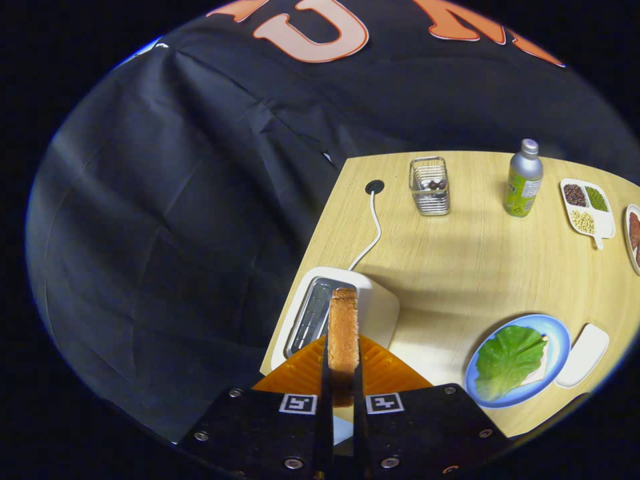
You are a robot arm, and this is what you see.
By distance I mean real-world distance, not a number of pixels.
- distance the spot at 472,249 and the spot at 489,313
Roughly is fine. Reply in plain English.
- The actual distance between the spot at 472,249 and the spot at 489,313 is close to 15 cm.
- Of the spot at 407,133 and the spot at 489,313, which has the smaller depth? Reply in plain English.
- Comparing the spot at 407,133 and the spot at 489,313, the smaller distance from the camera belongs to the spot at 489,313.
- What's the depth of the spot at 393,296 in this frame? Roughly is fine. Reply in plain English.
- In this image, the depth of the spot at 393,296 is roughly 34 cm.
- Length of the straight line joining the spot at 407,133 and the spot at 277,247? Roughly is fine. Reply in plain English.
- The Euclidean distance from the spot at 407,133 to the spot at 277,247 measures 71 cm.
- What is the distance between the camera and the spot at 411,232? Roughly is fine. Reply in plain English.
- The spot at 411,232 has a depth from the camera of 44 cm.
